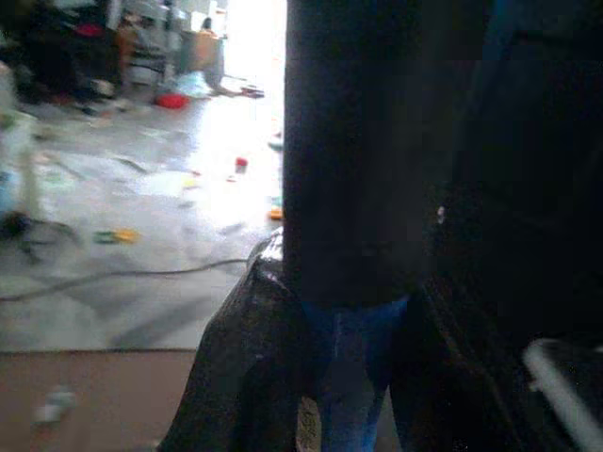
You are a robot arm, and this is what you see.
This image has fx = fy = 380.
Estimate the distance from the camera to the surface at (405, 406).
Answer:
approximately 7.4 cm
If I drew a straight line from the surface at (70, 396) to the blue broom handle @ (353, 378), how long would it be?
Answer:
approximately 105.5 cm
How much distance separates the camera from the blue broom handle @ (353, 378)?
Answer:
approximately 7.2 cm
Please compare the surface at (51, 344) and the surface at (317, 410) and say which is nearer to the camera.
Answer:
the surface at (317, 410)
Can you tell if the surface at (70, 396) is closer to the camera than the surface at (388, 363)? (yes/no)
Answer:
no
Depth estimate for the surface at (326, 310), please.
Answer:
approximately 6.5 cm
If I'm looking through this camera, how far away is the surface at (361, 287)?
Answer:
approximately 6.2 cm
